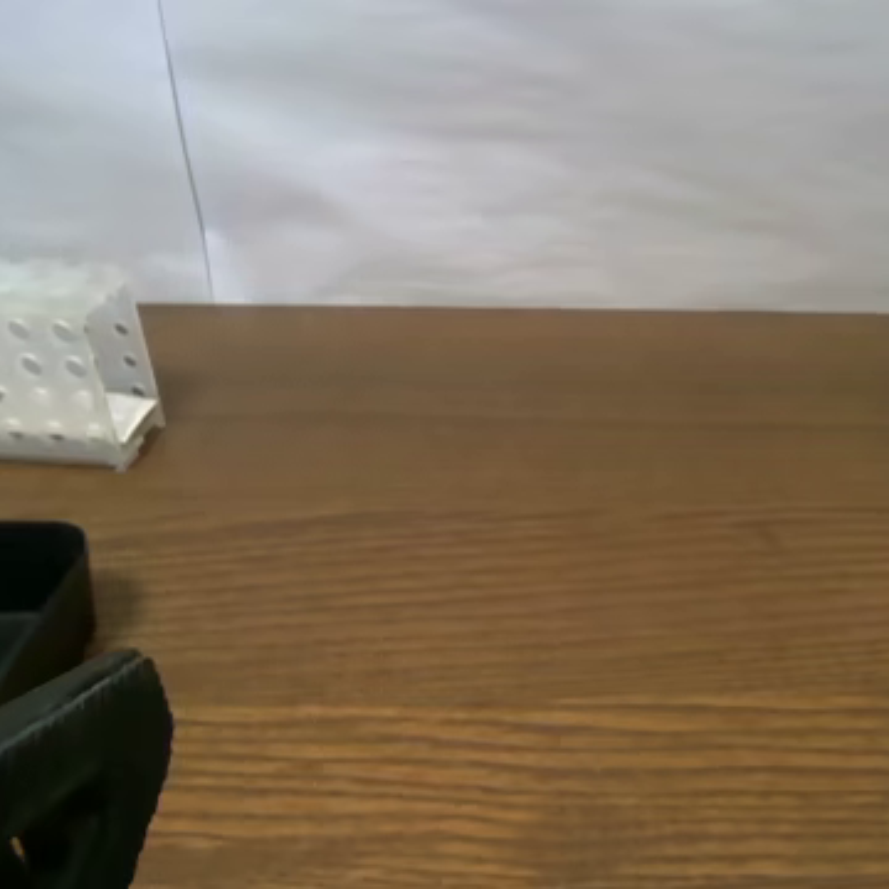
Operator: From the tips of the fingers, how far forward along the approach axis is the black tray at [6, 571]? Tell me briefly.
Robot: Around 0.191 metres to go.
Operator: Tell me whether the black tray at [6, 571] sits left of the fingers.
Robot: Yes.
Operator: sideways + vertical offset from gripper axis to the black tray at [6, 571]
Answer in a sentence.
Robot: Move 0.230 metres to the left and 0.127 metres down.
